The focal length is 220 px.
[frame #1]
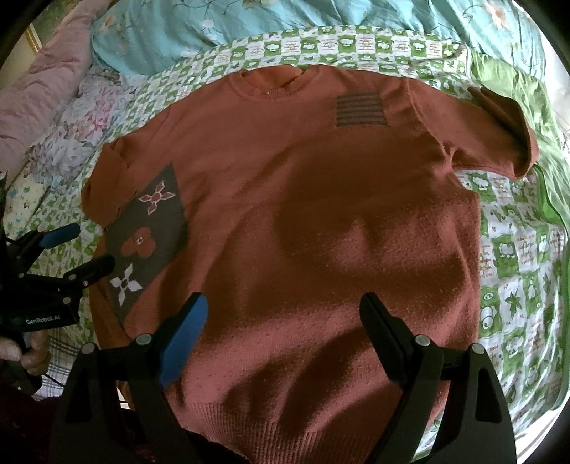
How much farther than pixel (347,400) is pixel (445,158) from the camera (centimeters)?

5.3 cm

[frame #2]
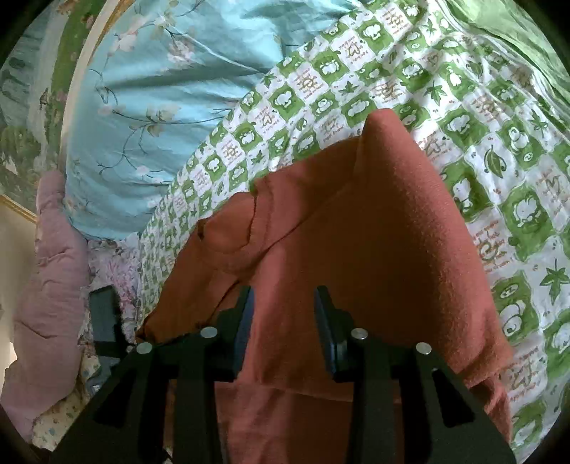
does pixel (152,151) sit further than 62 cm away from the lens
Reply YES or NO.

NO

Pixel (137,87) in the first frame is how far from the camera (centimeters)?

44.4 cm

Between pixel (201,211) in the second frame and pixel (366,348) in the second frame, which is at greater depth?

Pixel (201,211) in the second frame

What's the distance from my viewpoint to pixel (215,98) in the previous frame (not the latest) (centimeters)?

33.9 cm

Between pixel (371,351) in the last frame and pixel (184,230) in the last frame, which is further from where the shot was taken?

Pixel (184,230) in the last frame

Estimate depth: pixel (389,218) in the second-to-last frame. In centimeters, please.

17.0 cm

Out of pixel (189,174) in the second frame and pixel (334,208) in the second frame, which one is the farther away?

Pixel (189,174) in the second frame

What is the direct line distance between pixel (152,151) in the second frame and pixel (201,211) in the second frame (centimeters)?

17.1 cm

